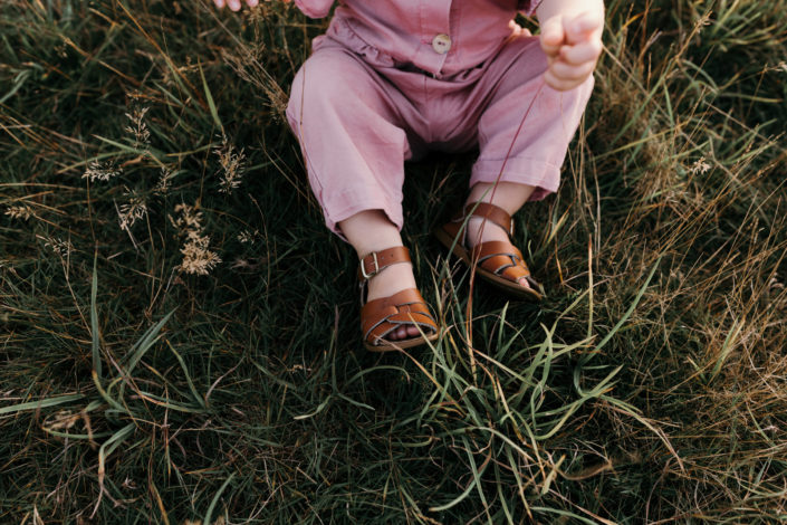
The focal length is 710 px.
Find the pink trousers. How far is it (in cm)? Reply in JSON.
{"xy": [423, 117], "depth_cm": 73.5}
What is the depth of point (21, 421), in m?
0.670
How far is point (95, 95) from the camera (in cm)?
86.0
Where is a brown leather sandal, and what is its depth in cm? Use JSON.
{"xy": [490, 253], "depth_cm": 70.2}
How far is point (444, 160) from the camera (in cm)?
80.5
